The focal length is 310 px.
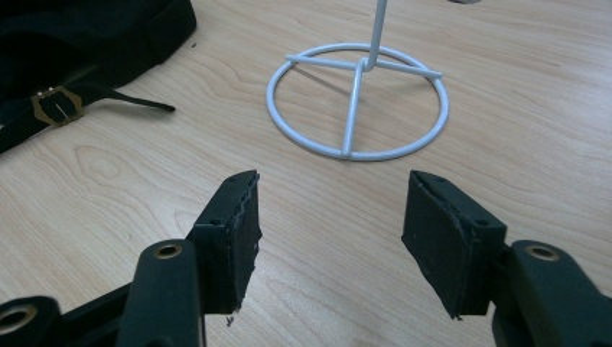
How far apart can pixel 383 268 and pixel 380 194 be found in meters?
0.044

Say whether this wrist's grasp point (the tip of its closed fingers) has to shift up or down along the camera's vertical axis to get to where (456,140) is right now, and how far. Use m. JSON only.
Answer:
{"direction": "up", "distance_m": 0.028}

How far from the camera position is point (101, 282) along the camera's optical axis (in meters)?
0.153

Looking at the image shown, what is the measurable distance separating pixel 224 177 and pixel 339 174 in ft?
0.232

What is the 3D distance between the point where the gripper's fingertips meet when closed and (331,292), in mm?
62

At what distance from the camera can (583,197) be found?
0.179 m

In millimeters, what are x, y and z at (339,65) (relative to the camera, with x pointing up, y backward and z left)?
(79, -230, -25)

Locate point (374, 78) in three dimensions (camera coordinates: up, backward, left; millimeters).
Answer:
(76, -252, -56)

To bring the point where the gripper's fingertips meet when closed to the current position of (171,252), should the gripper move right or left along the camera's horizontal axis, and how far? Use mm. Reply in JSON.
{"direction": "left", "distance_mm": 38}

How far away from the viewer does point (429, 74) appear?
0.241 m

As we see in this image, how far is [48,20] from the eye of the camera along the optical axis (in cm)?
22.9

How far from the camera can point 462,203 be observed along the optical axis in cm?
7.9

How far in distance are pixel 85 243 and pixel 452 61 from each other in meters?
0.295

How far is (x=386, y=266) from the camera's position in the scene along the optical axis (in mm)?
155

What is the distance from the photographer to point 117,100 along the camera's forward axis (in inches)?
9.52

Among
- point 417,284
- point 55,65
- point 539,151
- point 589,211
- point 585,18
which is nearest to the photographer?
point 417,284

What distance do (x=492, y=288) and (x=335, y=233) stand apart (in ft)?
0.331

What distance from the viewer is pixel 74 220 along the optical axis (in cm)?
17.6

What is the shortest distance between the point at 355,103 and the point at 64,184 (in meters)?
0.189

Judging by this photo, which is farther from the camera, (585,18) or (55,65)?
(585,18)

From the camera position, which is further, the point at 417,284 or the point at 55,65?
the point at 55,65

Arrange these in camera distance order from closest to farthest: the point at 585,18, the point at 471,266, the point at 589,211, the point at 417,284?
the point at 471,266 → the point at 417,284 → the point at 589,211 → the point at 585,18

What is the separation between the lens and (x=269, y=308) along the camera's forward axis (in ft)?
0.473

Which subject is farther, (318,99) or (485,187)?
(318,99)

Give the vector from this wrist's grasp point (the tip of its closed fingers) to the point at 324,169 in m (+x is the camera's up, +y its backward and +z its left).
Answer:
(0.009, -0.082, -0.003)

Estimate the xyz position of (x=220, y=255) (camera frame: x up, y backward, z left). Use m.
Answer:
(-0.018, -0.070, 0.019)

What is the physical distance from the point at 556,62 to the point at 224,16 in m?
0.312
